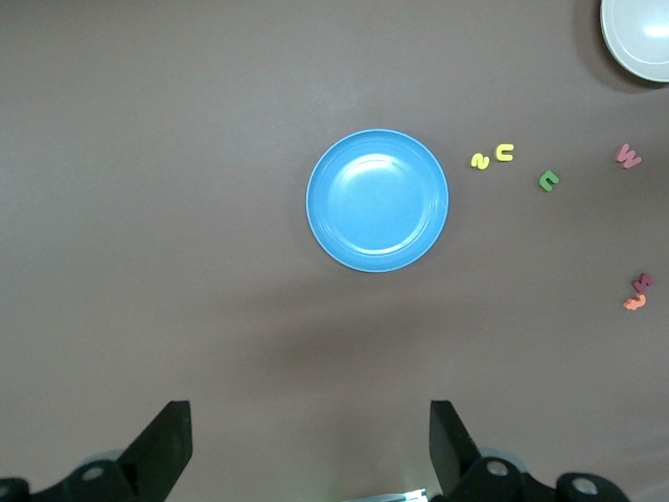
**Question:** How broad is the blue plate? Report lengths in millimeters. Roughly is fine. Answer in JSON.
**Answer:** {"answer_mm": 200}

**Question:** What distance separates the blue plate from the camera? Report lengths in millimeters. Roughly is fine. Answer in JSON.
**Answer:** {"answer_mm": 581}

